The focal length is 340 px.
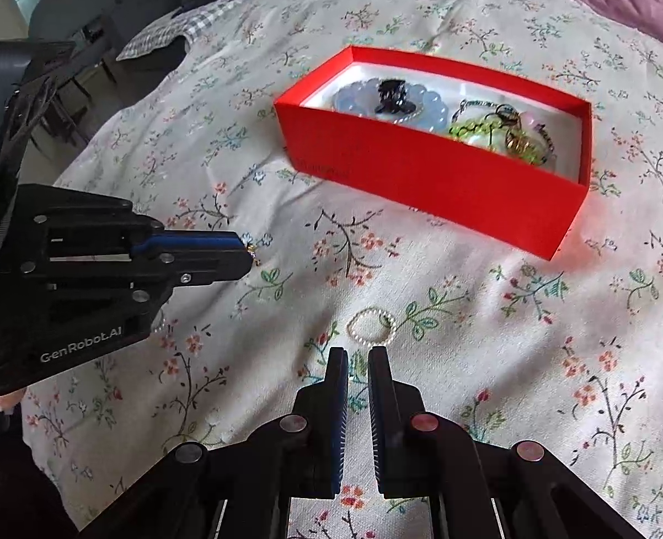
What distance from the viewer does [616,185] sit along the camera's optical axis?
0.169 metres

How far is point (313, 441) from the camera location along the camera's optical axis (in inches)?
2.99

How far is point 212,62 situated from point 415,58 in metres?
0.392

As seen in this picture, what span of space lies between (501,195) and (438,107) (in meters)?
0.073

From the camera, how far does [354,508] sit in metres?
0.118

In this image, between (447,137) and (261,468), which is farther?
(447,137)

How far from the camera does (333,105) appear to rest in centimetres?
20.6

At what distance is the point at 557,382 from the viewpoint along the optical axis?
121 mm

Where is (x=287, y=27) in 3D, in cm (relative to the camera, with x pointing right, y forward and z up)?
(-7.7, 42.6, 37.2)

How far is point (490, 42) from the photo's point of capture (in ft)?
0.862

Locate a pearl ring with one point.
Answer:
(370, 325)

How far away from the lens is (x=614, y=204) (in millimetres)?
162

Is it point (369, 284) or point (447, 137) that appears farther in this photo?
point (369, 284)

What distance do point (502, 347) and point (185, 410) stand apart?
161 mm

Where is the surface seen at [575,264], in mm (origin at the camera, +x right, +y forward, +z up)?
(131, 149, 3)

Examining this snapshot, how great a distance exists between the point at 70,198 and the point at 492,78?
26.0 cm

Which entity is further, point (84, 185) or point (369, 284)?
point (84, 185)

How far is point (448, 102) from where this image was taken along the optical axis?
0.187 metres
